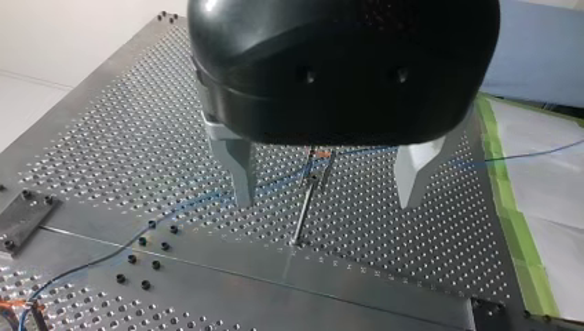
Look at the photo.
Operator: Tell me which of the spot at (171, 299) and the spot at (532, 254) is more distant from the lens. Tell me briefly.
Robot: The spot at (532, 254).
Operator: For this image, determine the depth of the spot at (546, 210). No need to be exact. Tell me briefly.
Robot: 763 millimeters, roughly.
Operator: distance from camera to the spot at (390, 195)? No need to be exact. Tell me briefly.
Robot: It's about 710 millimeters away.
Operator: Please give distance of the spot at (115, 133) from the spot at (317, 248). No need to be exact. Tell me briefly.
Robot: roughly 387 millimeters
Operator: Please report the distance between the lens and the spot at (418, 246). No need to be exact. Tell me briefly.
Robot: Its depth is about 635 millimeters.
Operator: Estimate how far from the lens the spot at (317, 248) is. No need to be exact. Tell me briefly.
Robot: I'd say 594 millimeters.
